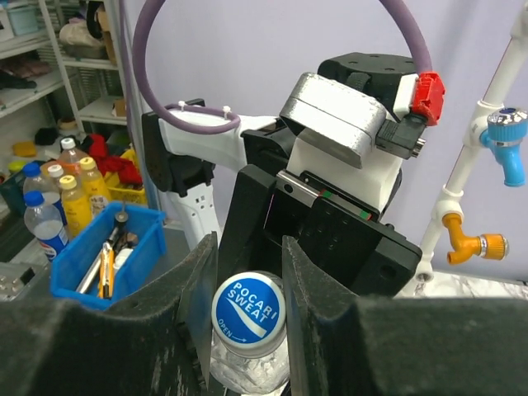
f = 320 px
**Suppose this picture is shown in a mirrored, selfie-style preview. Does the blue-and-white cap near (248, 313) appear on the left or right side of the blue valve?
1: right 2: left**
1

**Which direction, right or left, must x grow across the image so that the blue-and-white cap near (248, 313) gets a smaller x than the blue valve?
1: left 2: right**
2

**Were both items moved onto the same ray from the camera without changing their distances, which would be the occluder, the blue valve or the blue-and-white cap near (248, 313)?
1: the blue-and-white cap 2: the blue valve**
1

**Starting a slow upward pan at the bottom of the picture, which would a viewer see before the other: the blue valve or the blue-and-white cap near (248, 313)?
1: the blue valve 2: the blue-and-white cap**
2

